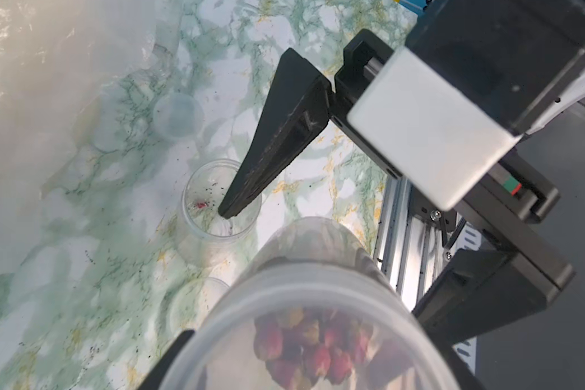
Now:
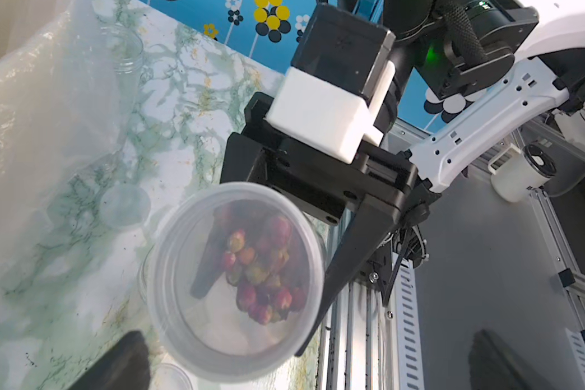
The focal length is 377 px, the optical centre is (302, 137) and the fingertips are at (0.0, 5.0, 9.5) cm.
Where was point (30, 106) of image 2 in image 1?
[29, 10]
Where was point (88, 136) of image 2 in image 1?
[112, 48]
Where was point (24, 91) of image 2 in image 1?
out of view
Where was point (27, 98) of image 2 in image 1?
[24, 1]
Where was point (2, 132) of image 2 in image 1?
out of view
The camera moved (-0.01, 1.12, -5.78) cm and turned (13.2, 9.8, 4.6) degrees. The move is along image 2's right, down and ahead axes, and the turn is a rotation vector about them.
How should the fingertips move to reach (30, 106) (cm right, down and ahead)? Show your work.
Match in image 1: (29, 10)
Lens distortion: small
Without the rotation = (29, 10) rotated by (-13.2, -9.8, -4.6) degrees = (-75, 116)
Parallax in x = -75 - 30 = -105 px
Pixels from centre = -75 - 302 = -377 px
Depth = (focal length * move right - pixels from centre * move ahead) / parallax = (377 * (-0.01) - (-377) * (-5.78)) / (-105) = (-3.77 - 2179.06) / (-105) = -2182.83 / (-105) = 20.8 cm
Right of the camera = (x - centre x) * depth / focal length = (30 - 302) * 20.8 / 377 = -15.0 cm
Down from the camera = (y - centre y) * depth / focal length = (106 - 137) * 20.8 / 377 = -1.7 cm
From the fingertips = (right, down, depth) - fingertips = (-15.0, -1.7, 20.8) - (0.0, 5.0, 9.5) = (-15.0, -6.7, 11.3) cm
Between the fingers? no
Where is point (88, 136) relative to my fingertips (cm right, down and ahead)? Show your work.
Match in image 1: (112, 48)
Lens distortion: small
Without the rotation = (112, 48) rotated by (-13.2, -9.8, -4.6) degrees = (25, 151)
Parallax in x = 25 - 88 = -63 px
Pixels from centre = 25 - 302 = -277 px
Depth = (focal length * move right - pixels from centre * move ahead) / parallax = (377 * (-0.01) - (-277) * (-5.78)) / (-63) = (-3.77 - 1601.06) / (-63) = -1604.83 / (-63) = 25.5 cm
Right of the camera = (x - centre x) * depth / focal length = (88 - 302) * 25.5 / 377 = -14.5 cm
Down from the camera = (y - centre y) * depth / focal length = (136 - 137) * 25.5 / 377 = -0.1 cm
From the fingertips = (right, down, depth) - fingertips = (-14.5, -0.1, 25.5) - (0.0, 5.0, 9.5) = (-14.5, -5.1, 16.0) cm
Between the fingers? no
